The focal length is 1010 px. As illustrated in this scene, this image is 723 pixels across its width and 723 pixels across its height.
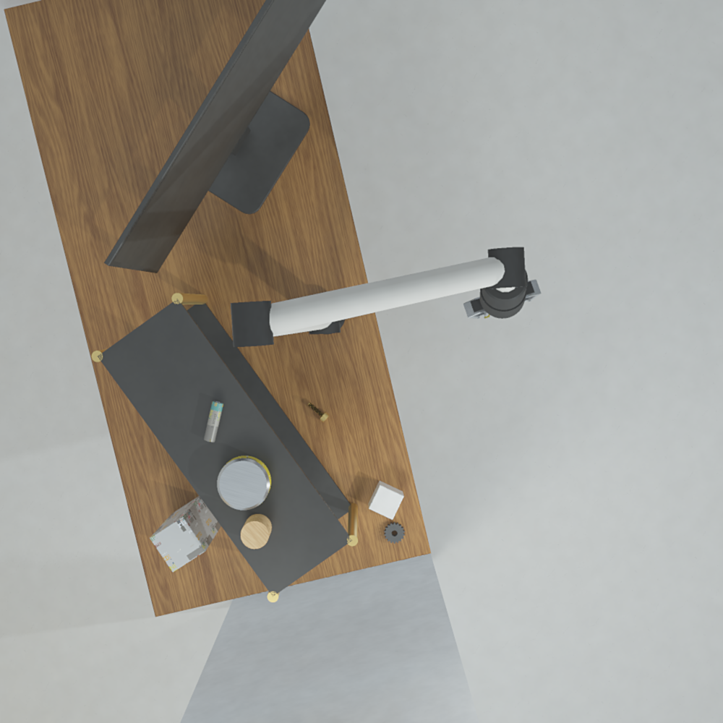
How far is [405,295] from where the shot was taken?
141.7cm

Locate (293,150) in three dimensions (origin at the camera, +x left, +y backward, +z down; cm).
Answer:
(12.8, -189.5, -39.5)

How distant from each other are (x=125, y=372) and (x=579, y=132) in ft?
5.28

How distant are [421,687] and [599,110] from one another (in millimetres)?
1643

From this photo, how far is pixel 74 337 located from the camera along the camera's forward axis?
2.78m

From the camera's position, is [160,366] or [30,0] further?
[30,0]

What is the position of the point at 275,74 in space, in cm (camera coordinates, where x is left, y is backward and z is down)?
(14.9, -175.4, -49.8)

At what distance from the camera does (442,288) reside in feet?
4.72

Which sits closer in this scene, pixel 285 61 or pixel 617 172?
pixel 285 61

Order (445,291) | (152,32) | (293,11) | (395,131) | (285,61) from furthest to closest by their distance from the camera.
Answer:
(395,131), (152,32), (285,61), (293,11), (445,291)

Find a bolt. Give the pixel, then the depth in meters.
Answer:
(320, 413), 1.920 meters

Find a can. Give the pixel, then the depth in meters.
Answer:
[244,482], 1.631 meters

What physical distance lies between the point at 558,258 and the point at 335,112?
0.73m

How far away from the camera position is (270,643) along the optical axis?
7.730 feet

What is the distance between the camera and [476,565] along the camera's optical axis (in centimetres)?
282.3

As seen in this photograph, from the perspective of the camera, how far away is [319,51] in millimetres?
2742

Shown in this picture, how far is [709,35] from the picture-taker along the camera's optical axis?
274.2cm

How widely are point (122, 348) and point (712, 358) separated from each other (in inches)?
69.85

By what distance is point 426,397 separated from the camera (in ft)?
9.17
